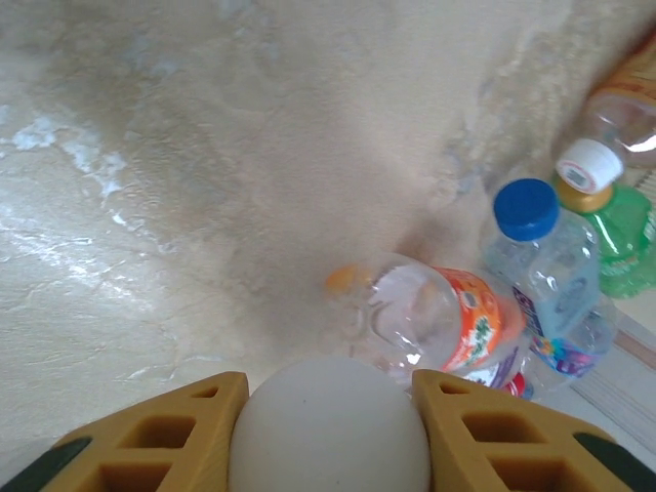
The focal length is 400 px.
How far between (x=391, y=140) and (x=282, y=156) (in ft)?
0.178

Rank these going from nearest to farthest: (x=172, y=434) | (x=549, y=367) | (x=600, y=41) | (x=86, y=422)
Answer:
(x=172, y=434) → (x=86, y=422) → (x=600, y=41) → (x=549, y=367)

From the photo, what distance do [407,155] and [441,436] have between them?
0.146 m

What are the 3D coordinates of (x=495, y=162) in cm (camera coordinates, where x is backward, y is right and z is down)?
(-23.1, 10.0, -4.7)

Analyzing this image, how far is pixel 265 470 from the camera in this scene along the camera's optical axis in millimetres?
69

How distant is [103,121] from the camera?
11.7 cm

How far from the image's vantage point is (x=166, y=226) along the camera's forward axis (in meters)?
0.145

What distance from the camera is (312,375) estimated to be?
0.269ft

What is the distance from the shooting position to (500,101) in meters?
0.206

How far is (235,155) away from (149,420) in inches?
3.84

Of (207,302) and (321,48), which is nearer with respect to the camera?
(321,48)

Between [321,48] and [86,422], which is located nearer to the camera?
[321,48]

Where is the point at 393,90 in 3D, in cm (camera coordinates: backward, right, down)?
(-16.6, 2.9, -6.4)

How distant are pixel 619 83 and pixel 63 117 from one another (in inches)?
10.86

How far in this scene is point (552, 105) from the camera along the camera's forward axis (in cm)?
23.2

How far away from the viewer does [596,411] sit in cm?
65.6

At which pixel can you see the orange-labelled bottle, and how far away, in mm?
(451, 318), 191 mm

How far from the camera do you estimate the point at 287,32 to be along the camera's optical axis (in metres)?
0.131
